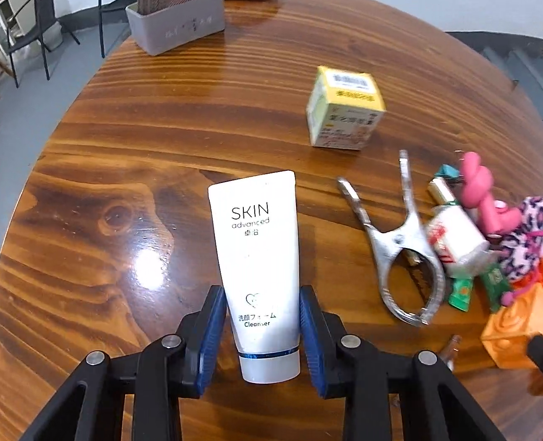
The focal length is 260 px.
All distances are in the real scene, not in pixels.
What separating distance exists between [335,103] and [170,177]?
4.57 inches

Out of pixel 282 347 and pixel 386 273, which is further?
pixel 386 273

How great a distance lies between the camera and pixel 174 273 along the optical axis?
0.456 ft

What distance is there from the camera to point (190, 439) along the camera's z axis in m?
0.102

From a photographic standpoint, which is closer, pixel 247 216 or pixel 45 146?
pixel 247 216

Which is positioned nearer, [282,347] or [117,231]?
[282,347]

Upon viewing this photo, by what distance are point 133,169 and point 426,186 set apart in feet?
0.735

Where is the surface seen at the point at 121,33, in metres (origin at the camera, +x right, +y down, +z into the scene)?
(-1.161, -1.491, 1.385)

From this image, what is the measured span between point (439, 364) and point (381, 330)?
0.269 feet

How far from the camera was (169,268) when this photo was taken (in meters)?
0.140

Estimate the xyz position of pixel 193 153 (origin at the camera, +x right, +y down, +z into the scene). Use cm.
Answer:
(-5.4, -4.7, 17.1)

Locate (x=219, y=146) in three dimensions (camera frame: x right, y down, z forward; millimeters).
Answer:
(-36, -52, 175)

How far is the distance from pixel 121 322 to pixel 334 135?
7.24 inches

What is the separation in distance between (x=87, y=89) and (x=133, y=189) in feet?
0.520

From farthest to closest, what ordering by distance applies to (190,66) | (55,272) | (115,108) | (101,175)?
(190,66)
(115,108)
(101,175)
(55,272)

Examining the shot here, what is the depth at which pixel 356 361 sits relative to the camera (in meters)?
0.066

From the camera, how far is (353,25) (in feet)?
0.936

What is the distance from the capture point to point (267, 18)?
0.873 ft

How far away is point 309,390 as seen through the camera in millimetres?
121

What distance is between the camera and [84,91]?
193mm

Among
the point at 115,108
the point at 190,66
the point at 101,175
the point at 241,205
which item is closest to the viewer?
the point at 241,205

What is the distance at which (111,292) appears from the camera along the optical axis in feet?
0.424

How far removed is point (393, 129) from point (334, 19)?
0.233m
